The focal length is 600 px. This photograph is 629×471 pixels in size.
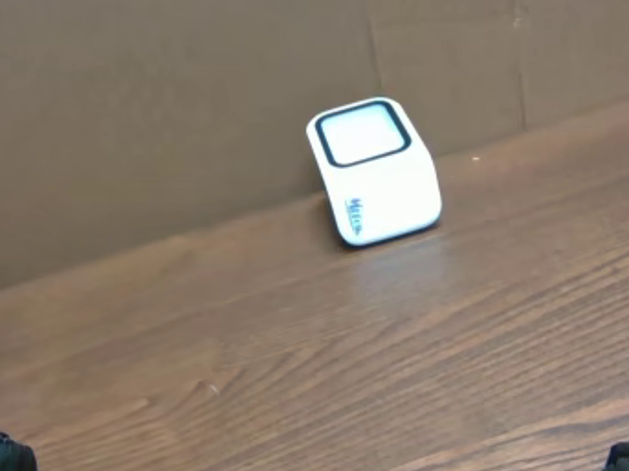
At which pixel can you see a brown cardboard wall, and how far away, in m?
(90,74), 0.564 m

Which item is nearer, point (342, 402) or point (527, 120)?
point (342, 402)

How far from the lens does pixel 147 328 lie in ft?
1.565

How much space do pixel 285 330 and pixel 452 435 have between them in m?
0.157

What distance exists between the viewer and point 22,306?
571mm

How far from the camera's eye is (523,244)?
45.1 cm

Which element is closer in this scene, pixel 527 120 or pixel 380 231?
pixel 380 231

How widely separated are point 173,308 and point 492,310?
0.258 meters

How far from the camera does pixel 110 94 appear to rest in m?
0.574

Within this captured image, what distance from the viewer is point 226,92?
0.587 meters

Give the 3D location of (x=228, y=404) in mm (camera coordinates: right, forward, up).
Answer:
(-55, 374, -107)

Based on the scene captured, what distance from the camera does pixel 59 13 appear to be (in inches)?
21.21

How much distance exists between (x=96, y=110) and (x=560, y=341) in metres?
0.462

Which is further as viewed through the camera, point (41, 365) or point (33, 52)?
point (33, 52)

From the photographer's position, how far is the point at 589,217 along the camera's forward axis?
46.2 cm

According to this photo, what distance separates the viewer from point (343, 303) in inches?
17.34

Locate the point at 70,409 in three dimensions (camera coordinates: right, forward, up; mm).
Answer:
(-170, 408, -122)

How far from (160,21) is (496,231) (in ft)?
1.160
